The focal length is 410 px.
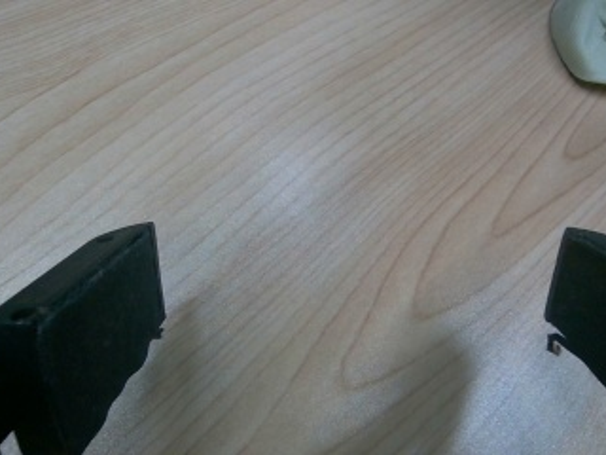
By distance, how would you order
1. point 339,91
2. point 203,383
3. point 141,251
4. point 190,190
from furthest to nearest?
point 339,91 > point 190,190 > point 203,383 > point 141,251

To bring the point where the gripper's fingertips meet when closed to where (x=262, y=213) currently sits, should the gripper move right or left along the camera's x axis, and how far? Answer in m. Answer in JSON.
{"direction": "left", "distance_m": 0.025}

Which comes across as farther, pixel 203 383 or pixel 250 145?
pixel 250 145

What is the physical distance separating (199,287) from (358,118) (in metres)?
0.08

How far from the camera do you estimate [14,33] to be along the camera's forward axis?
147 millimetres

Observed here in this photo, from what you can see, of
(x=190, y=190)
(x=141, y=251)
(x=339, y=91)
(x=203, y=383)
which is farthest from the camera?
(x=339, y=91)

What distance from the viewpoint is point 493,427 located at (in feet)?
0.33

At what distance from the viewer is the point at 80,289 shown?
64mm

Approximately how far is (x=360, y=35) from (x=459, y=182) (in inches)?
2.99

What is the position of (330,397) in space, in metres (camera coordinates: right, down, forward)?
(0.007, 0.042, 0.101)

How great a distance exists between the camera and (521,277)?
12.1 centimetres

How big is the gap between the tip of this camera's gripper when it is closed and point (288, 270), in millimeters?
18

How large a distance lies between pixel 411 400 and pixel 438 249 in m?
0.04

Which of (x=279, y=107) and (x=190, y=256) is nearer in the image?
(x=190, y=256)

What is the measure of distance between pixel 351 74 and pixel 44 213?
0.11 m

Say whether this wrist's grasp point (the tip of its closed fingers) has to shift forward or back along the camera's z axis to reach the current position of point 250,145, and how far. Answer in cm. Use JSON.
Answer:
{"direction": "forward", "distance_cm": 2.1}

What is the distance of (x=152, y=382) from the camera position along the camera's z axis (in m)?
0.10

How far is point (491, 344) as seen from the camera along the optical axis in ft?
0.36

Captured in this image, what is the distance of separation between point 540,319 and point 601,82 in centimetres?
11.0

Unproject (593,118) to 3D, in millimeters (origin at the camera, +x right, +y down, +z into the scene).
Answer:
(115, -43, 158)

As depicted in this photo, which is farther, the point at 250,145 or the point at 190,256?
the point at 250,145

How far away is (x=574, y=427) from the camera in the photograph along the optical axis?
0.10 m

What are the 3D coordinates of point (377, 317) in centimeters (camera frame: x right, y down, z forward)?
(2.0, 2.4, 11.1)

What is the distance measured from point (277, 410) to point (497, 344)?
0.06 m

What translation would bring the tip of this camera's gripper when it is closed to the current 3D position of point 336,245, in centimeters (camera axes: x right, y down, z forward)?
(-0.4, -0.2, 0.7)

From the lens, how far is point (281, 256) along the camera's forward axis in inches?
4.60

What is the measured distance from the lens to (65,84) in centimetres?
13.9
